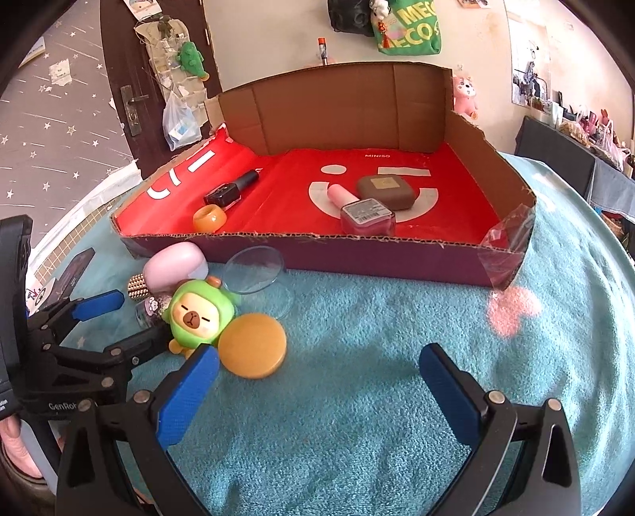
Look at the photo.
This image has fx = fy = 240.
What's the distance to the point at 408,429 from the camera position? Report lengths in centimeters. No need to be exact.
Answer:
Estimated at 9 cm.
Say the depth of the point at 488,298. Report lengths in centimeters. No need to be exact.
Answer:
Around 13 cm.
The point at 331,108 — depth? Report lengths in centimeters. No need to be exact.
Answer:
It's 29 cm away.
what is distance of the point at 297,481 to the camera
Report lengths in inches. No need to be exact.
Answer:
About 3 in from the camera.
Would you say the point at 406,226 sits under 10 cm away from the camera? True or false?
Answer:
false
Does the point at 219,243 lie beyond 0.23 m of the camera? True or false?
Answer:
false
